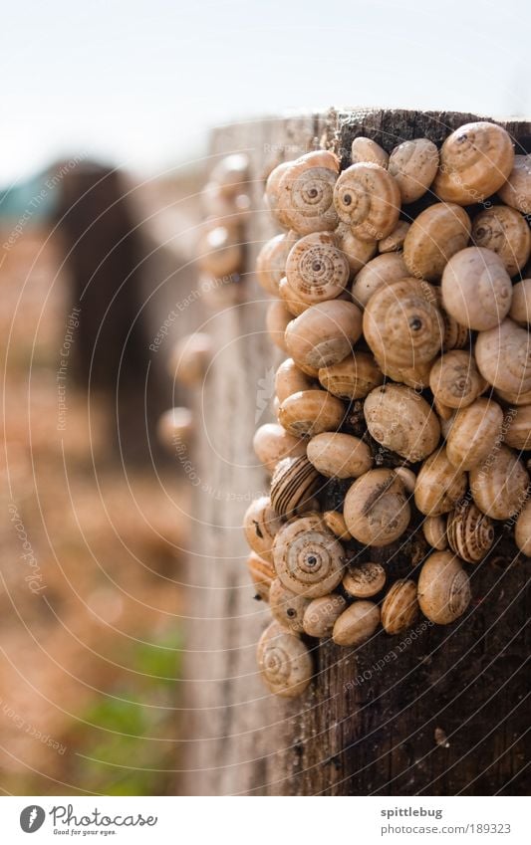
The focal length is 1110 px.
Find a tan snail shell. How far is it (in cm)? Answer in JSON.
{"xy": [403, 324], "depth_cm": 21.1}
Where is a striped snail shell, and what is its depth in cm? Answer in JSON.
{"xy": [474, 163], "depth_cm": 21.3}
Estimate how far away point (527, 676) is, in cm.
23.6
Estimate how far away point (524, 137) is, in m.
0.231
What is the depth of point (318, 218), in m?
0.225
